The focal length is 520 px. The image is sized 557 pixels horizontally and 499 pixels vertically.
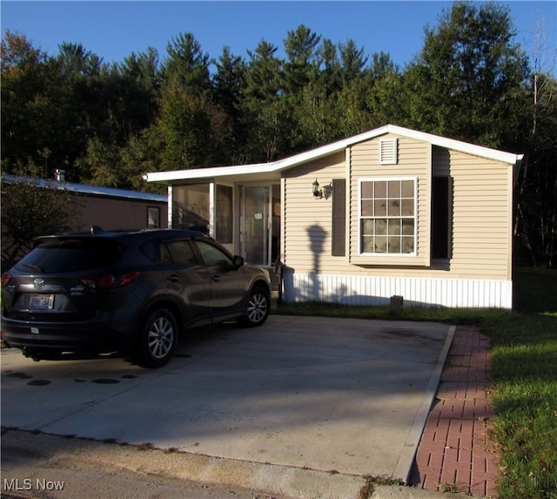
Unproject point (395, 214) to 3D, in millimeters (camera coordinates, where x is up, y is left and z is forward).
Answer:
(727, -2445, 10883)

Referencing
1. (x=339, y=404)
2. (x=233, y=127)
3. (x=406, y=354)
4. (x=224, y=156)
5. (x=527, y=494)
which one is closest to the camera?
(x=527, y=494)

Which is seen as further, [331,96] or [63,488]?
[331,96]

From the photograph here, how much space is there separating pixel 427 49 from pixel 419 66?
729 mm

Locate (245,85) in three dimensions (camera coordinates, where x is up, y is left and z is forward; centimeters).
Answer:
(1244, 248, 3962)

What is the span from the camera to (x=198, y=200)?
44.6 ft

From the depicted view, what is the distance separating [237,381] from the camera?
19.0 feet

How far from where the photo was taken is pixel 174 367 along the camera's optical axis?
250 inches

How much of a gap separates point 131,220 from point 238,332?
41.9ft

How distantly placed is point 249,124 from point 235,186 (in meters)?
18.1

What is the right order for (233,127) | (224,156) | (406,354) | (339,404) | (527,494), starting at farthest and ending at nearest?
(233,127) → (224,156) → (406,354) → (339,404) → (527,494)

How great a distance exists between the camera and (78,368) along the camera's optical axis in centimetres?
637

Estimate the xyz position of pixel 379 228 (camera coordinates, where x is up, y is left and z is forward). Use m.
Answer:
(0.44, -2.13, 11.02)

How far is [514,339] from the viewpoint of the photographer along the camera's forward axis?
25.1 ft

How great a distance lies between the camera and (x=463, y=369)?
20.7 ft

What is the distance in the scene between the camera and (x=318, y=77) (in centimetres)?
3619

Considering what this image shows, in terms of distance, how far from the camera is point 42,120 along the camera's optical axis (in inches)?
1280

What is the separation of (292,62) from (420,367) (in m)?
35.6

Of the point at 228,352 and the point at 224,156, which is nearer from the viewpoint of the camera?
the point at 228,352

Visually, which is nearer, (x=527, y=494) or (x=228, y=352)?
(x=527, y=494)

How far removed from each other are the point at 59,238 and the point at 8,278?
0.72 m

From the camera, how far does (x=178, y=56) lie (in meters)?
40.2

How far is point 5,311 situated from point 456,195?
852 centimetres
